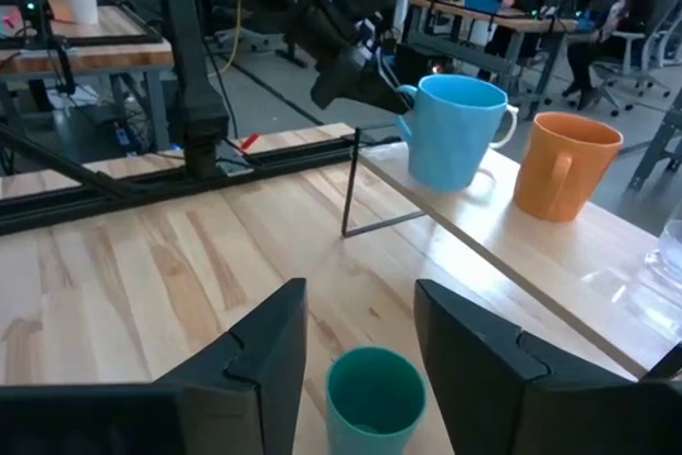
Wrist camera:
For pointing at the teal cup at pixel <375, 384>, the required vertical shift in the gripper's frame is down.
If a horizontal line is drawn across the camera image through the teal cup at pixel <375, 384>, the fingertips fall above it.
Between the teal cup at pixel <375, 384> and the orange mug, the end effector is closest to the teal cup.
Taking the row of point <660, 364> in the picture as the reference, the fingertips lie above it.
